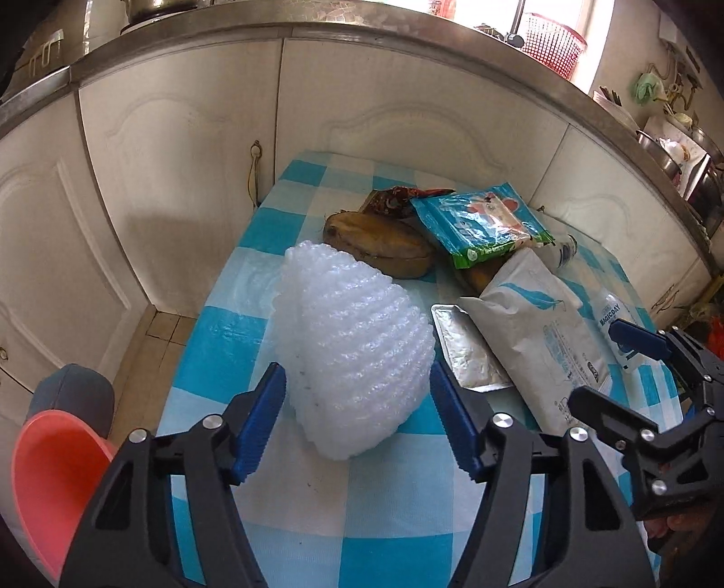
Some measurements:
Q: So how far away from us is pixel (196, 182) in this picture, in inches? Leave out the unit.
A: 14.8
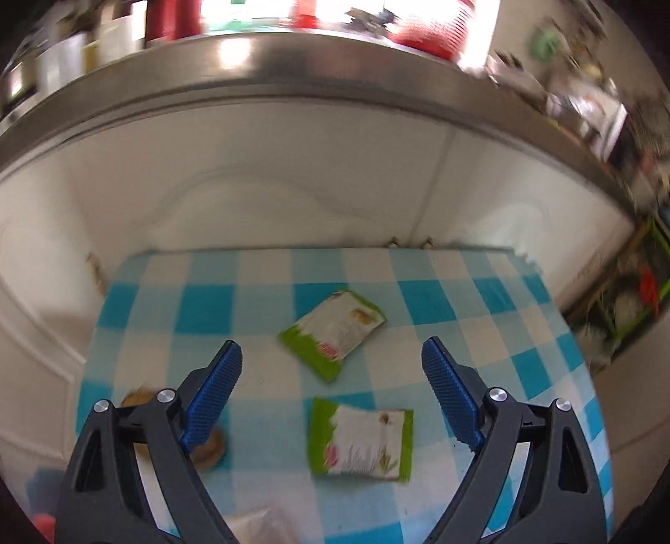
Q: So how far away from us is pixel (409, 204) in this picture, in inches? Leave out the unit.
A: 10.9
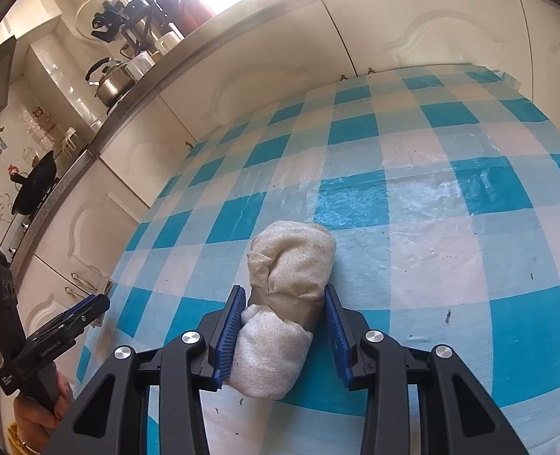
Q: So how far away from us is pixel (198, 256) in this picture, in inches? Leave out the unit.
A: 8.5
